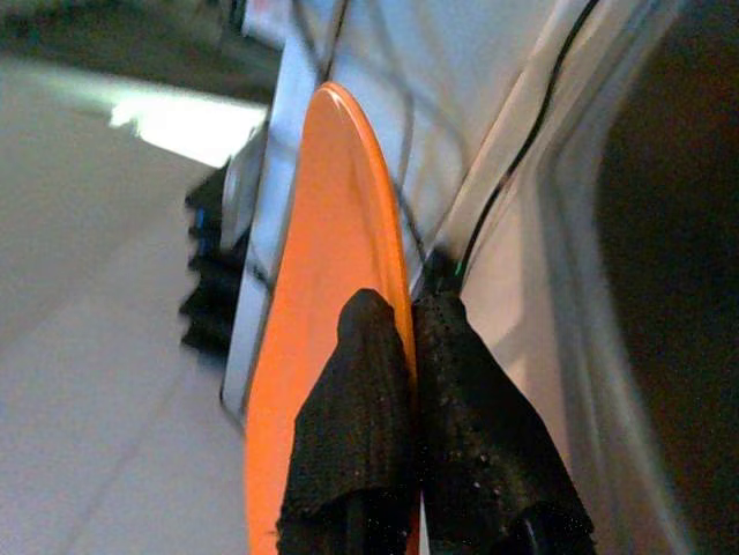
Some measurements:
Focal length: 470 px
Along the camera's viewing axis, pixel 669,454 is 0.159m out.
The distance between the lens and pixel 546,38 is 0.370m.
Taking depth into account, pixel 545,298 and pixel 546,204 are 0.091m apart.
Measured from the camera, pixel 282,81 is 0.414m away.
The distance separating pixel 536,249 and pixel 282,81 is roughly 0.267m.
